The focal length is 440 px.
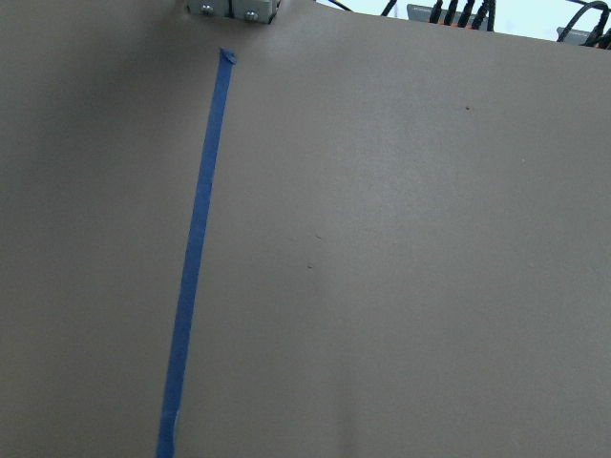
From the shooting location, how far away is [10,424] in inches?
9.32

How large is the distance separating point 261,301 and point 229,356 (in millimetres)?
37

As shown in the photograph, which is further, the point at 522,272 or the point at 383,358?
the point at 522,272

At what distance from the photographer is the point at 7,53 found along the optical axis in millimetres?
310

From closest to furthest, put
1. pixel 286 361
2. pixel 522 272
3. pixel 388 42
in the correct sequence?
1. pixel 286 361
2. pixel 522 272
3. pixel 388 42

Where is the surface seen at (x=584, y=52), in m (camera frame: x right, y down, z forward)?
(0.238, -0.150, 0.376)

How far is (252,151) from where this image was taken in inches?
12.12

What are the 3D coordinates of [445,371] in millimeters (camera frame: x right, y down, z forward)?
(86, 89, 274)

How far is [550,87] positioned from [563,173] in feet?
0.256

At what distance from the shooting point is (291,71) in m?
0.333

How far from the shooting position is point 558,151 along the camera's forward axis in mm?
339

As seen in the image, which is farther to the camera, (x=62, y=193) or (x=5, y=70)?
(x=5, y=70)

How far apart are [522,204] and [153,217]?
0.845 feet

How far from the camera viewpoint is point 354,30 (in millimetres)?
353

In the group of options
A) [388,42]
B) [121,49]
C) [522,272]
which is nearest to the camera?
[522,272]

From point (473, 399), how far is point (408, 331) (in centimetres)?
5.5

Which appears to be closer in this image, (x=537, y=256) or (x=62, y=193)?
(x=62, y=193)

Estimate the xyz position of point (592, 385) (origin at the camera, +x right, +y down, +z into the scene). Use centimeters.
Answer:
(18.3, 10.2, 28.1)

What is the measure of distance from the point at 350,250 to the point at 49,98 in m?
0.231

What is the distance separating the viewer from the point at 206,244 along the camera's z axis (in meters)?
0.283

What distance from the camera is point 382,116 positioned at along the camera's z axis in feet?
1.082

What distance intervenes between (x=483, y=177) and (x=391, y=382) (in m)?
0.161

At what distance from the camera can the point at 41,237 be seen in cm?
27.2
